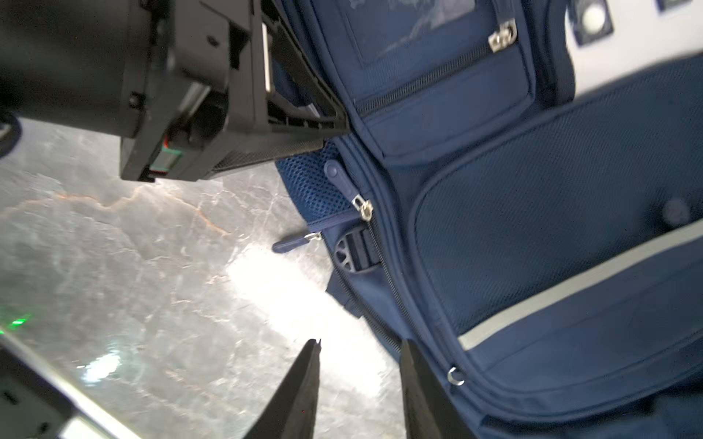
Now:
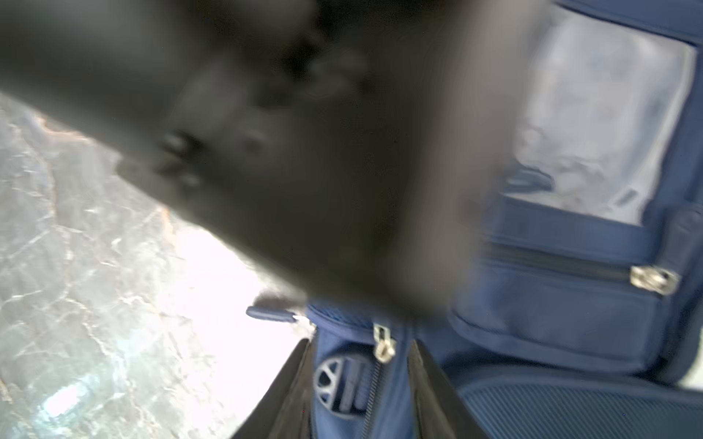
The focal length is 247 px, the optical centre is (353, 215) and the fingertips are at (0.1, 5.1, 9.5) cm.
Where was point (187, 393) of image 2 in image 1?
[275, 319]
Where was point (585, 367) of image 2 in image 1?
[495, 128]
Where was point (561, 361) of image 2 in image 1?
[476, 136]
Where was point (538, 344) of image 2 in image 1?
[456, 137]
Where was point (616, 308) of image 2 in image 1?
[494, 73]
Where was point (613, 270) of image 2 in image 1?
[477, 51]
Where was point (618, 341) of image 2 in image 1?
[508, 94]
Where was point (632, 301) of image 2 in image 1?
[503, 61]
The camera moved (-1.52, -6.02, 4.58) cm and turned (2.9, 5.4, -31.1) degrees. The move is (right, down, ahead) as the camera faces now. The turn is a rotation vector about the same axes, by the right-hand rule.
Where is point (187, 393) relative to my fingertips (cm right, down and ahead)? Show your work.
In image 1: (275, 319)
Lens distortion: small
Without the rotation = (275, 319) rotated by (-2.9, -5.4, 31.1) degrees = (198, 273)
Parallax in y = 273 − 393 = -120 px
Pixels from centre = 273 − 215 = 58 px
Depth = (focal length × move down − pixels from centre × move ahead) ÷ parallax = (247 × (-6.02) − 58 × 4.58) ÷ (-120) = (-1486.94 − 265.64) ÷ (-120) = -1752.58 ÷ (-120) = 14.6 cm
Right of the camera ≈ -9.8 cm
Down from the camera ≈ 9.8 cm
From the fingertips = (right, down, depth) − fingertips = (-9.8, 9.8, 14.6) − (0.1, 5.1, 9.5) = (-9.9, 4.7, 5.1) cm
If I closed now, would that point be between the fingertips? no
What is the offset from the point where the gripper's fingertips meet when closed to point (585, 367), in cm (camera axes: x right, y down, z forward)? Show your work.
In image 1: (495, 128)
Lens distortion: small, but non-square pixels can throw off triangulation
Depth by eye ≈ 12.6 cm
Right of the camera ≈ 11.9 cm
Down from the camera ≈ 7.3 cm
From the fingertips = (right, down, depth) − fingertips = (11.9, 7.3, 12.6) − (0.1, 5.1, 9.5) = (11.8, 2.2, 3.1) cm
If I closed now, would that point be between the fingertips? no
